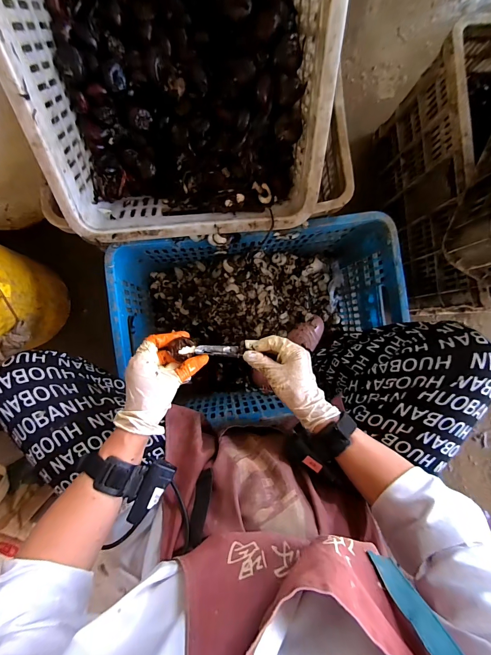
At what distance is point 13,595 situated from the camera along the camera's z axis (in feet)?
0.861

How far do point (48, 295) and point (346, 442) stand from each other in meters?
0.653

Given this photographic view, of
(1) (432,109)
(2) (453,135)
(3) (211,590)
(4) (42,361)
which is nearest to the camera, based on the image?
(3) (211,590)

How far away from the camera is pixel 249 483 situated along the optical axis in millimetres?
381

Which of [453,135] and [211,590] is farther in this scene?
[453,135]

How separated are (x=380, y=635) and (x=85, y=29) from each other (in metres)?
0.681

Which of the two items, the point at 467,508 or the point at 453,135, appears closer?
the point at 467,508

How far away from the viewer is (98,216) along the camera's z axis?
45.9 centimetres

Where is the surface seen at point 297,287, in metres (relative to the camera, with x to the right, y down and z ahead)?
(0.125, -0.097, 0.723)

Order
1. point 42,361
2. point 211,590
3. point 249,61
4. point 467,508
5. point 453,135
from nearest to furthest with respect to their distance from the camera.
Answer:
point 211,590 → point 467,508 → point 249,61 → point 42,361 → point 453,135

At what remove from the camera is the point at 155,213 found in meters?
0.472

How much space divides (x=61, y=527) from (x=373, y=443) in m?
0.359

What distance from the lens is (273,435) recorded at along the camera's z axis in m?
0.449

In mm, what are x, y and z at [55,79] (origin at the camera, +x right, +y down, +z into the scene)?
(-246, -322, 388)

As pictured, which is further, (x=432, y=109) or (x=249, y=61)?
(x=432, y=109)

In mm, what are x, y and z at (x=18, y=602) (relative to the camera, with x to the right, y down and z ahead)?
(-198, 240, 262)

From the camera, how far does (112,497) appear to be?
333 millimetres

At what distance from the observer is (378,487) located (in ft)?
1.150

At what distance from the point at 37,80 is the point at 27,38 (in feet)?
0.131

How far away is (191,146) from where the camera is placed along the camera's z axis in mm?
467

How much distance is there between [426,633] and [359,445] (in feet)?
0.595

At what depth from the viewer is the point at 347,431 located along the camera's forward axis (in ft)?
1.203

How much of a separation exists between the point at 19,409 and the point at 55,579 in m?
0.212
